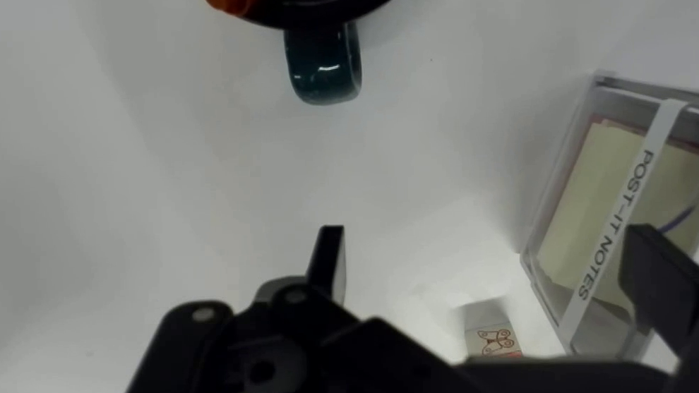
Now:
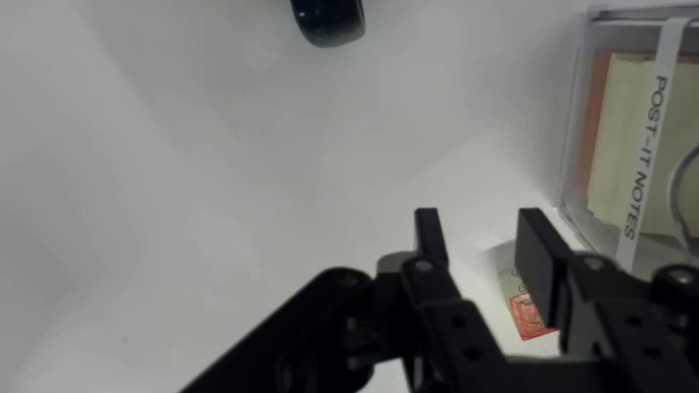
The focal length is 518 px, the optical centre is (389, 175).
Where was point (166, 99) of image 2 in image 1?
[161, 127]
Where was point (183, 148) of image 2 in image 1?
[171, 175]
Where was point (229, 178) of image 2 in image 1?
[212, 208]
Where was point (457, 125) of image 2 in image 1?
[439, 185]
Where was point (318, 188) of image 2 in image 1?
[298, 228]
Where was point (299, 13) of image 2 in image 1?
[295, 76]
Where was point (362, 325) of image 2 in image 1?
on the gripper
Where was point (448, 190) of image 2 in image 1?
[425, 245]
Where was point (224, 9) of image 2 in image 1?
[227, 49]
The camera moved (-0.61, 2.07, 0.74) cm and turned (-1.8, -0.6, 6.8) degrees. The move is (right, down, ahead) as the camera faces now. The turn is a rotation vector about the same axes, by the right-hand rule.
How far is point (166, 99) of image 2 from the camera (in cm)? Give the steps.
Match in image 1: (161, 127)
Lens distortion: small
With the camera's turn undone = (161, 127) rotated by (1.8, 0.6, -6.8) degrees = (162, 138)
Parallax in y = 138 - 99 = 39 px
Pixels from centre = 138 - 175 = -37 px
Depth = (focal length × move down - pixels from centre × move ahead) / parallax = (518 × 2.07 - (-37) × 0.74) / 39 = (1072.26 - (-27.38)) / 39 = 1099.64 / 39 = 28.2 cm
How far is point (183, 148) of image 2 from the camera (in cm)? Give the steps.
Match in image 1: (171, 175)
Lens distortion: small
With the camera's turn undone = (171, 175) rotated by (1.8, 0.6, -6.8) degrees = (178, 184)
Parallax in y = 184 - 148 = 36 px
Pixels from centre = 184 - 175 = 9 px
Depth = (focal length × move down - pixels from centre × move ahead) / parallax = (518 × 2.07 - 9 × 0.74) / 36 = (1072.26 - 6.66) / 36 = 1065.6 / 36 = 29.6 cm
